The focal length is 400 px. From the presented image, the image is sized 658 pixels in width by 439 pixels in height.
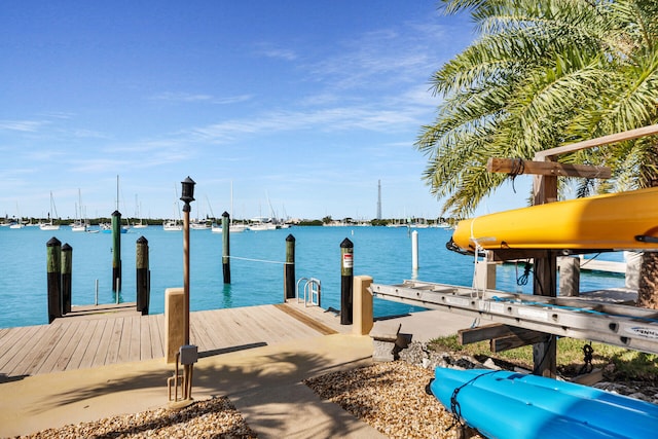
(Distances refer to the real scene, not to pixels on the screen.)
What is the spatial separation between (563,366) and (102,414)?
23.6 feet

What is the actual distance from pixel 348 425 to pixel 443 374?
4.38ft

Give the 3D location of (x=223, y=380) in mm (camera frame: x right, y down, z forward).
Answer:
(-1631, 2497, 6250)

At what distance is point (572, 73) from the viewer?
7332 mm

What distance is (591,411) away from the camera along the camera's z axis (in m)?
3.75

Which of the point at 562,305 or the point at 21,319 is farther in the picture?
the point at 21,319

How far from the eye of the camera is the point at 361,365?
6902 millimetres

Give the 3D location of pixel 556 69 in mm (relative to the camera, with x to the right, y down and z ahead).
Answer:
(4180, -2755, 7414)

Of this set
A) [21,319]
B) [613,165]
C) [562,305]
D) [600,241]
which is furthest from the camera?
[21,319]

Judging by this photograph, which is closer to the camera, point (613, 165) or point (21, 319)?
point (613, 165)

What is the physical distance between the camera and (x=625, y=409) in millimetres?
3750

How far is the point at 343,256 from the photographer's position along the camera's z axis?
1008cm

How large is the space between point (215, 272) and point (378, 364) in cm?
3196

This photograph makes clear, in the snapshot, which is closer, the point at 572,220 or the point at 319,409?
the point at 572,220

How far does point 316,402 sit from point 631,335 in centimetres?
372

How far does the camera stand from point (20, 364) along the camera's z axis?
6969 mm

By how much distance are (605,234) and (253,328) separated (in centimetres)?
753

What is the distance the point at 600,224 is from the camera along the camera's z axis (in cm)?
388

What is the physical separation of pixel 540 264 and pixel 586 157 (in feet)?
12.6

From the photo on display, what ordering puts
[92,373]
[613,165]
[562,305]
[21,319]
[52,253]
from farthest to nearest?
1. [21,319]
2. [52,253]
3. [613,165]
4. [92,373]
5. [562,305]

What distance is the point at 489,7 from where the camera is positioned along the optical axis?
377 inches

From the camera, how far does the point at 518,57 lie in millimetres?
8828

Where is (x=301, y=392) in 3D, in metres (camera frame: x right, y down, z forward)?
(-0.39, 2.45, 5.72)
